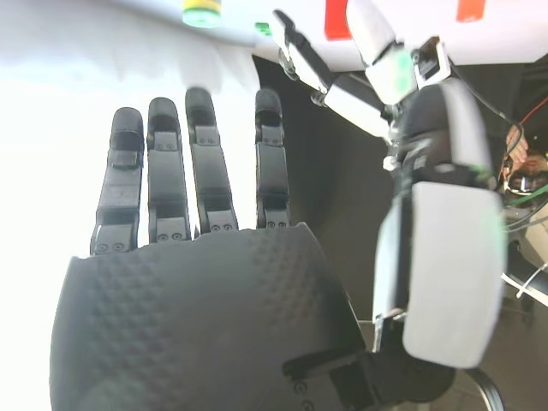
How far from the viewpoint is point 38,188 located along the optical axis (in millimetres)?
323

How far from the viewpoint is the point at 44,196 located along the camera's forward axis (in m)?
0.329

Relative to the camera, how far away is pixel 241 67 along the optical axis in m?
0.561

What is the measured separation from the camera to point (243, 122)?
574 millimetres

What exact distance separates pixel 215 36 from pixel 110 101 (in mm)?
256

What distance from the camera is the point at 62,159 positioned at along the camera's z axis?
0.336 metres

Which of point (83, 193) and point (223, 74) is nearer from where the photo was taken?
point (83, 193)

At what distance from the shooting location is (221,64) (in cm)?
52.2

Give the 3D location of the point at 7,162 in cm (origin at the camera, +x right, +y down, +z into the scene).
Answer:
(-31.0, -6.8, 29.6)

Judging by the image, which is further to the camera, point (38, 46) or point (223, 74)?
point (223, 74)

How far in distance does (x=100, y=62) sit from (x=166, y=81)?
0.098 meters

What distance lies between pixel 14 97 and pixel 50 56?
0.067m

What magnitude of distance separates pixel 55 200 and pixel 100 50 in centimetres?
21.1

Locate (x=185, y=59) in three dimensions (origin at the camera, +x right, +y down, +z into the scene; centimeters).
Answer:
(-15.4, -27.6, 45.7)

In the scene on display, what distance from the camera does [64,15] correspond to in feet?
1.057

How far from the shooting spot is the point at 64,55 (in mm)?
323

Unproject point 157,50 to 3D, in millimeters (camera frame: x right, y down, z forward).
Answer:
(-185, -266, 415)

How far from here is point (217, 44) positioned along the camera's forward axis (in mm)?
514

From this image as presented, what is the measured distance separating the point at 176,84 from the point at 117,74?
0.095 meters

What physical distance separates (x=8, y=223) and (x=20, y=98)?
14.6 centimetres
